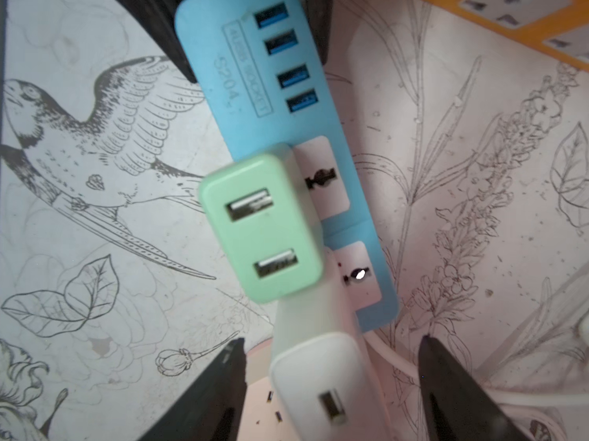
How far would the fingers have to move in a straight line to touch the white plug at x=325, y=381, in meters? 0.023 meters away.
